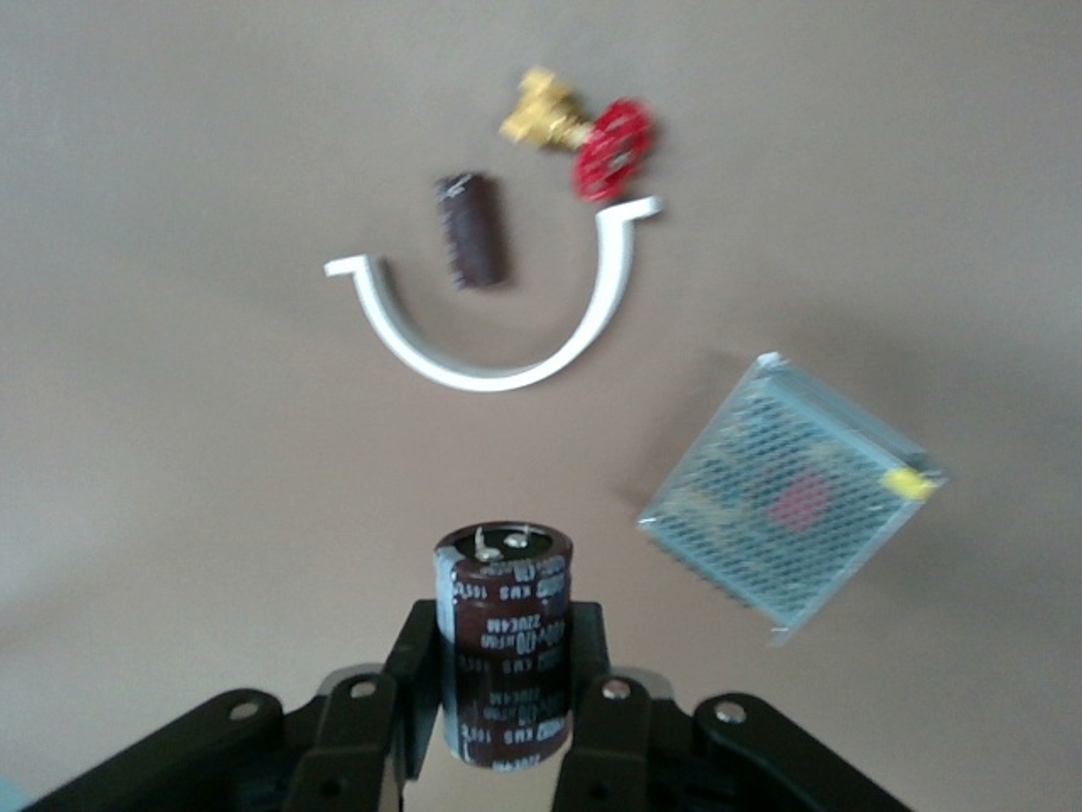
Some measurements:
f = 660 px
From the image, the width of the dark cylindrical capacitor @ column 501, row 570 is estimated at 26 millimetres.
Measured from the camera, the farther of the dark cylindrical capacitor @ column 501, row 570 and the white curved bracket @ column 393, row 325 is the white curved bracket.
